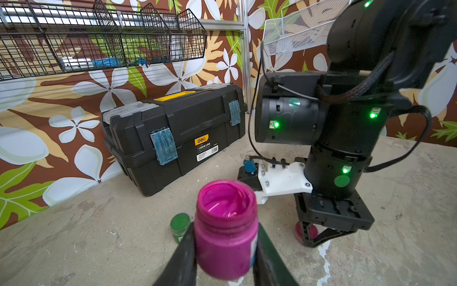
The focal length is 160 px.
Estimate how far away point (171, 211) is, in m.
0.34
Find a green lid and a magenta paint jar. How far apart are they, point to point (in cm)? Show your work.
Green lid: at (180, 222), depth ≈ 27.0 cm
Magenta paint jar: at (226, 223), depth ≈ 6.5 cm
Gap in the image plane ≈ 12.6 cm
Depth gap = 27.0 − 6.5 = 20.5 cm
Total distance = √(gap in the image plane² + depth gap²) = √(12.6² + 20.5²) = 24.1 cm
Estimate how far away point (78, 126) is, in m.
0.44
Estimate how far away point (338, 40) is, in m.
0.16
